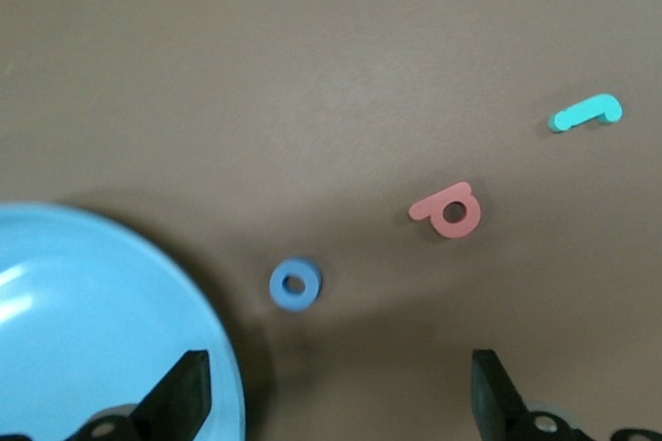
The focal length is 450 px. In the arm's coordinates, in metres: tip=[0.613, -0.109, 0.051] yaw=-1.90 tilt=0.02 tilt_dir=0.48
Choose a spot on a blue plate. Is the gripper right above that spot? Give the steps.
Blue plate: at (100, 313)
Where the gripper would land: (351, 305)
Error right in the picture: about -0.125 m
Error up in the picture: about 0.000 m
Picture right, in the arm's axes = (cos(yaw), sin(yaw)) = (cos(-1.90), sin(-1.90)) = (-0.323, -0.946)
Picture up, in the arm's axes = (-sin(yaw), cos(yaw)) = (0.946, -0.323)
Move = error right * picture right + error up * picture up = -0.125 * (-0.323, -0.946) + 0.000 * (0.946, -0.323) = (0.040, 0.118) m
New position = tip + move = (0.613, -0.109) + (0.040, 0.118) = (0.653, 0.009) m
Length of the move = sqrt(0.040^2 + 0.118^2) = 0.125 m
Lined up (within 0.02 m)? 0.125 >= 0.02, so no
